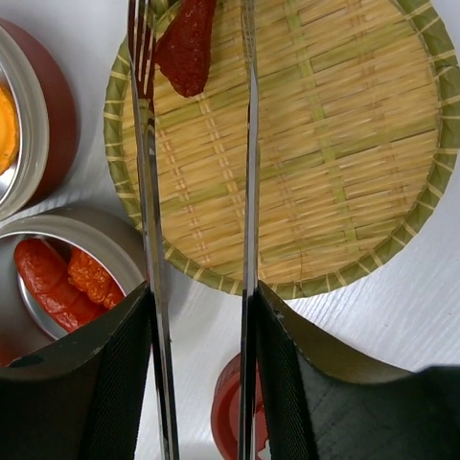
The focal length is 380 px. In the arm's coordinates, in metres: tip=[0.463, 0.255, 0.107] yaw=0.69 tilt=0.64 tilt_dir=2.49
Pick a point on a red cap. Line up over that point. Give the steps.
Red cap: at (225, 406)
Spot straight below the gripper: (224, 238)
Offset right in the picture ≈ 0.002 m
Offset up in the picture ≈ -0.120 m
Picture right, in the arm's axes = (cos(yaw), sin(yaw)) = (cos(0.69), sin(0.69)) = (0.771, 0.637)
Picture up, in the arm's axes = (-sin(yaw), cos(yaw)) = (-0.637, 0.771)
Move = offset right × picture right + offset up × picture up = 0.002 × (0.771, 0.637) + (-0.120) × (-0.637, 0.771) = (0.078, -0.091) m
Goal = tip + move = (0.463, 0.255) + (0.078, -0.091) = (0.541, 0.164) m
Length of the move = √(0.078² + (-0.091)²) = 0.120 m
Lined up before moving (within 0.02 m)? 0.120 ≥ 0.02, so no
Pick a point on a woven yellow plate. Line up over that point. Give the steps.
Woven yellow plate: at (361, 104)
Spot straight below the gripper: (224, 238)
Offset right in the picture ≈ 0.068 m
Offset up in the picture ≈ 0.073 m
Picture right, in the arm's axes = (cos(yaw), sin(yaw)) = (cos(0.69), sin(0.69)) = (0.771, 0.637)
Picture up, in the arm's axes = (-sin(yaw), cos(yaw)) = (-0.637, 0.771)
Move = offset right × picture right + offset up × picture up = 0.068 × (0.771, 0.637) + 0.073 × (-0.637, 0.771) = (0.006, 0.100) m
Goal = tip + move = (0.463, 0.255) + (0.006, 0.100) = (0.469, 0.355) m
Length of the move = √(0.006² + 0.100²) = 0.100 m
Lined up before moving (within 0.02 m)? 0.100 ≥ 0.02, so no
